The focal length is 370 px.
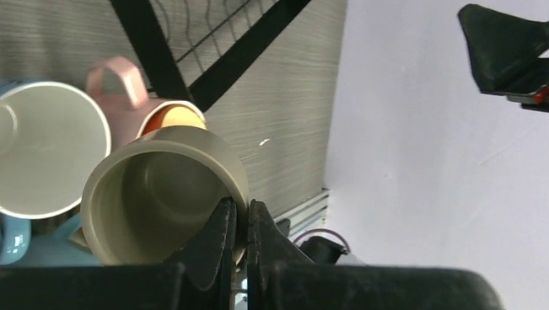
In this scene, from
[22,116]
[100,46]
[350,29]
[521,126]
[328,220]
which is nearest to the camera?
[22,116]

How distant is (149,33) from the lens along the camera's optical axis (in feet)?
0.987

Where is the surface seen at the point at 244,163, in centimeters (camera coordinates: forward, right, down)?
(57.3, -4.7, 1.3)

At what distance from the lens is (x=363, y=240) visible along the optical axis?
2.940 feet

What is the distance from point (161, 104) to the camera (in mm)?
258

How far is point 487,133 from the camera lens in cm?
73.4

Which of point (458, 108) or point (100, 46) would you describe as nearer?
point (100, 46)

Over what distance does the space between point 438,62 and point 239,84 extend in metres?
0.450

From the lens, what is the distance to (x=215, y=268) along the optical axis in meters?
0.074

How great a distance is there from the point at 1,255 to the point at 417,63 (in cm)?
76.7

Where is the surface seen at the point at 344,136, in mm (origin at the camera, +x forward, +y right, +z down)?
(868, 162, -44)

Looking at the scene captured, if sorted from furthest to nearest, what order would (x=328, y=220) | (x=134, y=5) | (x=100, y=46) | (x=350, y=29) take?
(x=328, y=220) > (x=350, y=29) > (x=100, y=46) > (x=134, y=5)

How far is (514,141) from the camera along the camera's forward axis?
28.13 inches

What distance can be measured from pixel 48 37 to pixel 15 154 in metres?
0.099

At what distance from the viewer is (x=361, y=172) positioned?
0.867 m

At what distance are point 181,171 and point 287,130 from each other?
1.671 ft

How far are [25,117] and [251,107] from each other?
340mm

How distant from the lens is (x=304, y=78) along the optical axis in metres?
0.692

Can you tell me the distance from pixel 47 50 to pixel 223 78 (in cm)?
17.2

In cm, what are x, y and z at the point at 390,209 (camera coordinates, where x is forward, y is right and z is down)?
(85.0, 26.3, 12.4)

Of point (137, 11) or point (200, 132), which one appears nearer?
point (200, 132)

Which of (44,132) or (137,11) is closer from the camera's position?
(44,132)

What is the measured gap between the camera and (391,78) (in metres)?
0.798
